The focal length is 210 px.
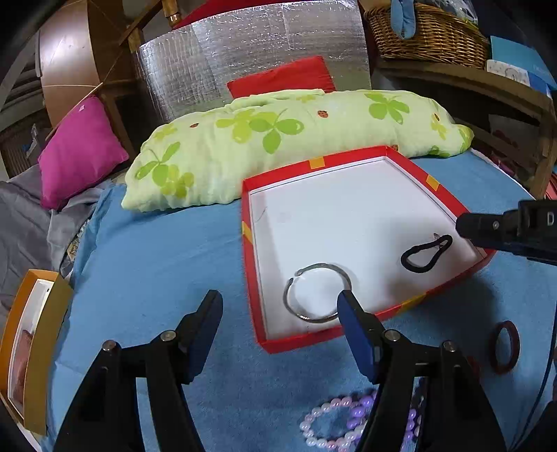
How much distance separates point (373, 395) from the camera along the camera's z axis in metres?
0.115

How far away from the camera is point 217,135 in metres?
0.333

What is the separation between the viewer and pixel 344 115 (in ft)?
1.031

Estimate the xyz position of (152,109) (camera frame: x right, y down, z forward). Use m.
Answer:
(-0.573, -0.588, 0.716)

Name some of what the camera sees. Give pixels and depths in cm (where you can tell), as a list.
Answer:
- black hair tie (425, 254)
- magenta cushion (77, 153)
- orange box (31, 348)
- dark red ring (505, 348)
- shallow red box (248, 264): 21.0 cm
- silver open bangle (295, 313)

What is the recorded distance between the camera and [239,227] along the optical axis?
301 mm

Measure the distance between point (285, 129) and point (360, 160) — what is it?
0.140m

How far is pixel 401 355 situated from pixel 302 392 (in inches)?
4.33

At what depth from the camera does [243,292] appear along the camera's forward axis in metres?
0.219

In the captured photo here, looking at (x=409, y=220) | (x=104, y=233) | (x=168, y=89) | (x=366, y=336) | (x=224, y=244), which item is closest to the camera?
(x=366, y=336)

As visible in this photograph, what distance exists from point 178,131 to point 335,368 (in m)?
0.474

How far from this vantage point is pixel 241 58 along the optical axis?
2.120ft

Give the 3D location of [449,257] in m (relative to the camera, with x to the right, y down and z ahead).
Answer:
(0.189, 0.020, 0.179)

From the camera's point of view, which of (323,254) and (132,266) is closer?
(323,254)

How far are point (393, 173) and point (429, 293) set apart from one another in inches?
9.27

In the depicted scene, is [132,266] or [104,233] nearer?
[132,266]

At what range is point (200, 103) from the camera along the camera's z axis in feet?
2.521

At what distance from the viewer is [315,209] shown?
283 mm
